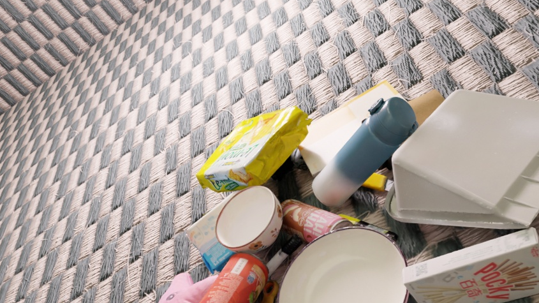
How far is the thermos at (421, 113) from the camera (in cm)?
93.3
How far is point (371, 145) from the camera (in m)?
0.842
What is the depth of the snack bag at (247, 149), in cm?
106.8
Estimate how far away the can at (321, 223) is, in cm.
92.2
